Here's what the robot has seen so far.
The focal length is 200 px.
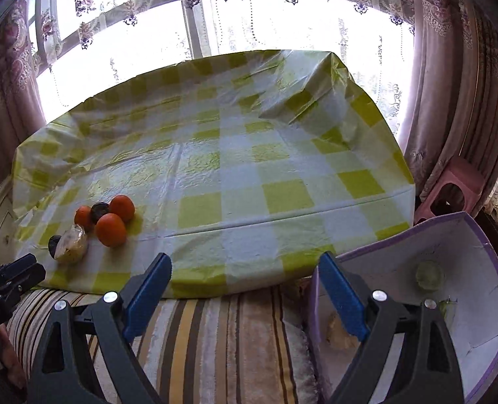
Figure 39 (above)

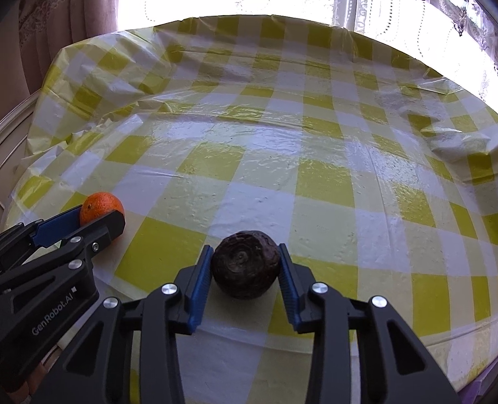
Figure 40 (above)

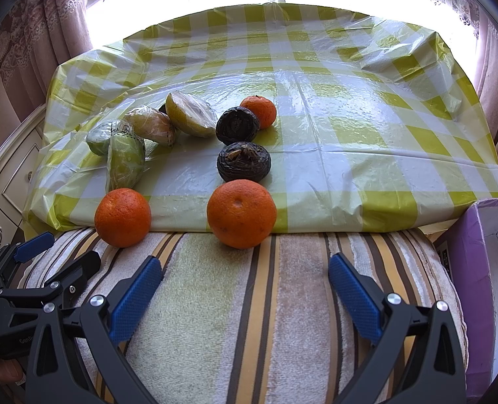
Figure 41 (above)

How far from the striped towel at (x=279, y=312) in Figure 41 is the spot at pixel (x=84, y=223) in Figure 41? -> 20.1cm
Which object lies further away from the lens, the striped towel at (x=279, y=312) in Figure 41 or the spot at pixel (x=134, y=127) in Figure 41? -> the spot at pixel (x=134, y=127) in Figure 41
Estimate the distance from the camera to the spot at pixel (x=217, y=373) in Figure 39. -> 11.5cm
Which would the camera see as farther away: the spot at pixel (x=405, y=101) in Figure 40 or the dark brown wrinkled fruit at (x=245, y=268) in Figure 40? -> the spot at pixel (x=405, y=101) in Figure 40
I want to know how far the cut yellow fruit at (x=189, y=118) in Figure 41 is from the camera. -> 16.9cm
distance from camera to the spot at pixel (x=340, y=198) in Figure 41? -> 14.0cm
